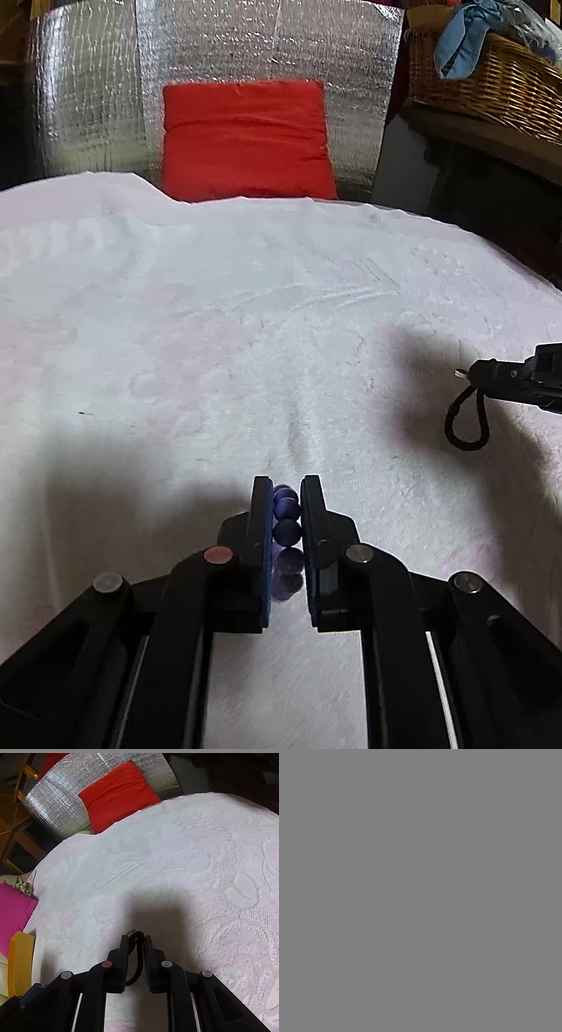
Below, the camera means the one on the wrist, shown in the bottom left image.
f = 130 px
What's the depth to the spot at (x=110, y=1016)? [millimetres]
108 mm.

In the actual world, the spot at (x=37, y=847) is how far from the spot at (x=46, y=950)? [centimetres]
Straight line: 85.1 cm.

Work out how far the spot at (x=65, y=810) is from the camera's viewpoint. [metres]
It's 0.712 m away.

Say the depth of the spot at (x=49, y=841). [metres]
It's roughly 0.827 m from the lens.

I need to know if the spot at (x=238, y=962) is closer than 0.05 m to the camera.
no

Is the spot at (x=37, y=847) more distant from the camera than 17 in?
yes

